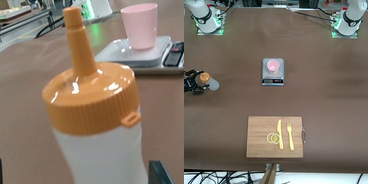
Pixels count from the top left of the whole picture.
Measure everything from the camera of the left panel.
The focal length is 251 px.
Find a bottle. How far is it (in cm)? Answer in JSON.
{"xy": [105, 170], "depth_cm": 14.6}
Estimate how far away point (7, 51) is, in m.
0.938
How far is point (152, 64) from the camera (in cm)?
47.9
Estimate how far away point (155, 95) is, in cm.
42.2
